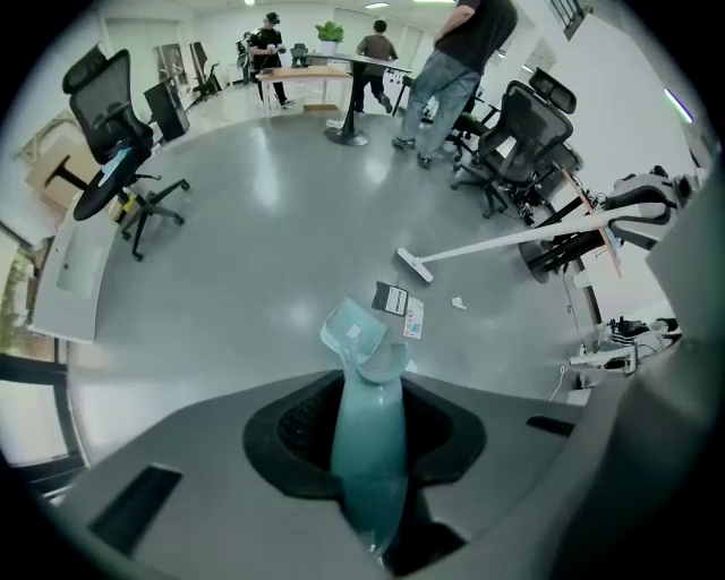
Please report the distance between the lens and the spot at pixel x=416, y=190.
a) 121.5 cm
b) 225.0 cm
a)
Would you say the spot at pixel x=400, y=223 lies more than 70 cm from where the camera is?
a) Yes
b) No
a)
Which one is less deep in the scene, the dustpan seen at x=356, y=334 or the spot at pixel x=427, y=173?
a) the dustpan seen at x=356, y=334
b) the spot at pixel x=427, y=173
a)
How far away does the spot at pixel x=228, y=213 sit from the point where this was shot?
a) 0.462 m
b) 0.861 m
b)
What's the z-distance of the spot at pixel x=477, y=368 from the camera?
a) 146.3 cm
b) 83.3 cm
b)
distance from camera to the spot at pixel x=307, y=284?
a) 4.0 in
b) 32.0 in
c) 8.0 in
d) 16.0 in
b)
